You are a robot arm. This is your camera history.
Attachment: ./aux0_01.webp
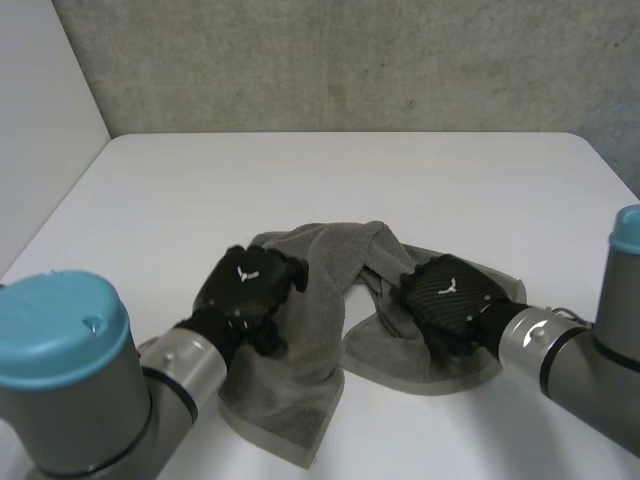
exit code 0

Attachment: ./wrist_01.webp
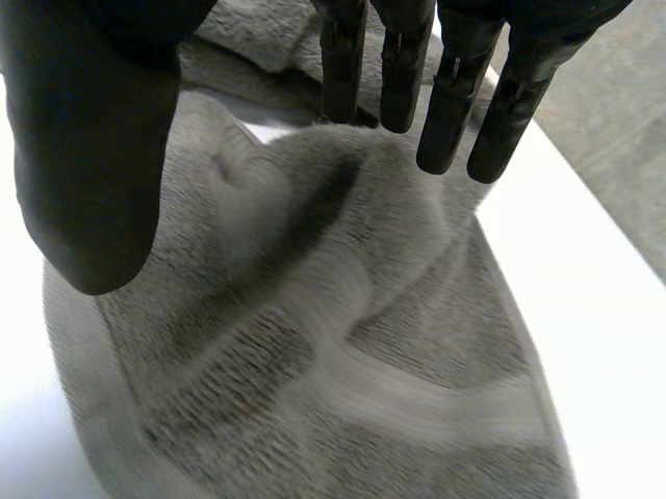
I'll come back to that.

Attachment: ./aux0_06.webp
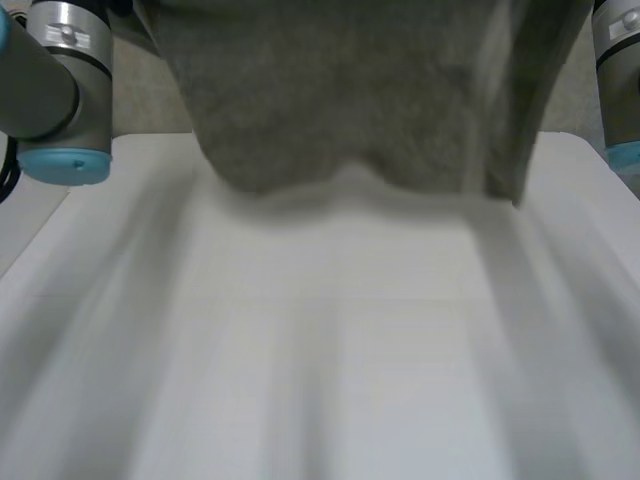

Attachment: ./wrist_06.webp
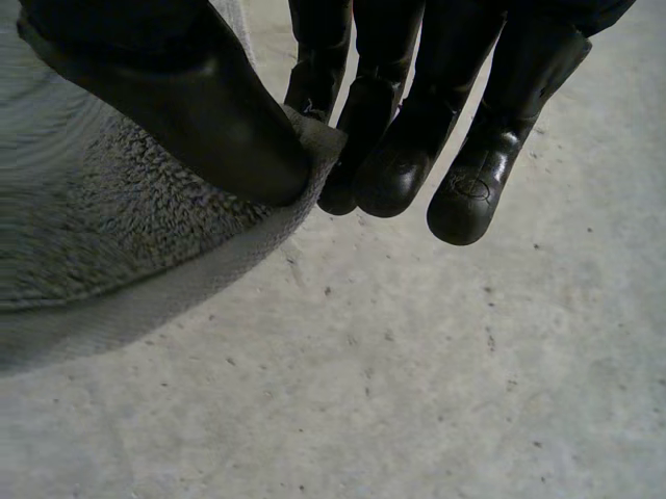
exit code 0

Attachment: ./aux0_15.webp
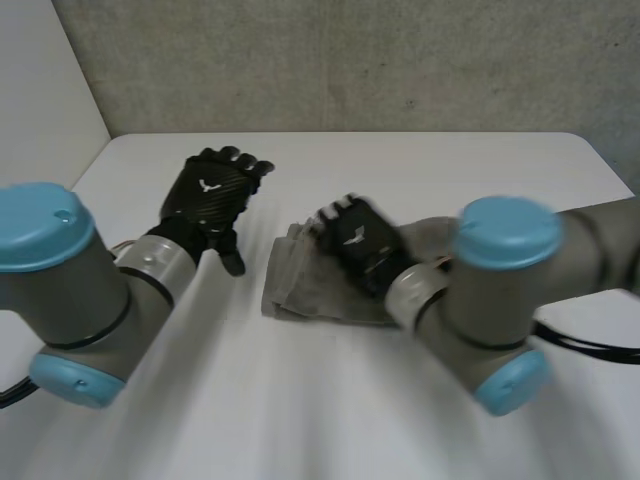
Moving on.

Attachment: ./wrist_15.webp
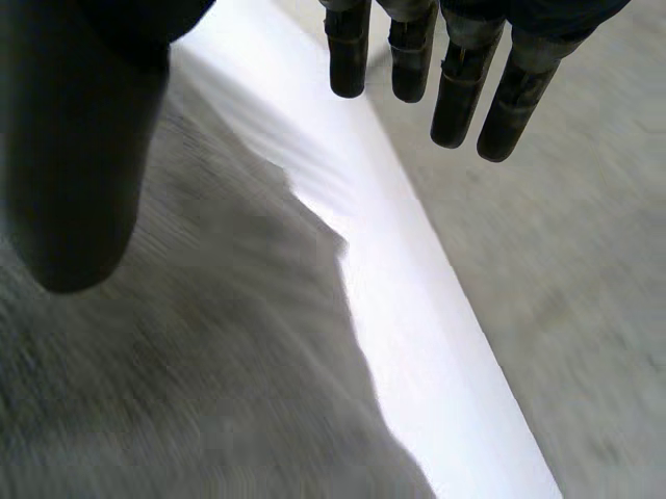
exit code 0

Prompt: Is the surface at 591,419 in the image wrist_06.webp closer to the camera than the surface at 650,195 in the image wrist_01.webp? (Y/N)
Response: N

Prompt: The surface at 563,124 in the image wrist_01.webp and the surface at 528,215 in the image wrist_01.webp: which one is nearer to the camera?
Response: the surface at 528,215 in the image wrist_01.webp

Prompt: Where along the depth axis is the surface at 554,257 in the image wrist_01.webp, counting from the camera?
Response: 47.0 cm

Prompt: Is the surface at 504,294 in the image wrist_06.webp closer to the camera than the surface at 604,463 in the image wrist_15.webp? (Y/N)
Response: N

